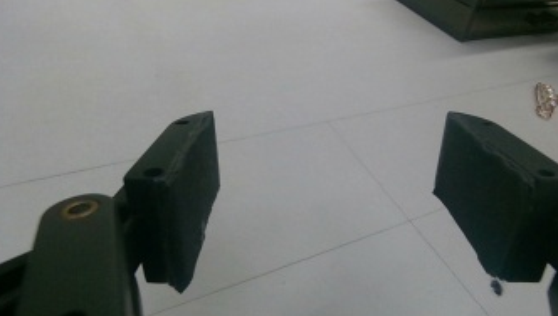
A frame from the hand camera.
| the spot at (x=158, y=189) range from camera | 7.6 cm |
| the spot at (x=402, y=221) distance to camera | 19.1 cm |
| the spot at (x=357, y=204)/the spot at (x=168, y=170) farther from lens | the spot at (x=357, y=204) |
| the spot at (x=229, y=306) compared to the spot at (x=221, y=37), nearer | the spot at (x=229, y=306) |
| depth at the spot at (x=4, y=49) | 28.5 cm |
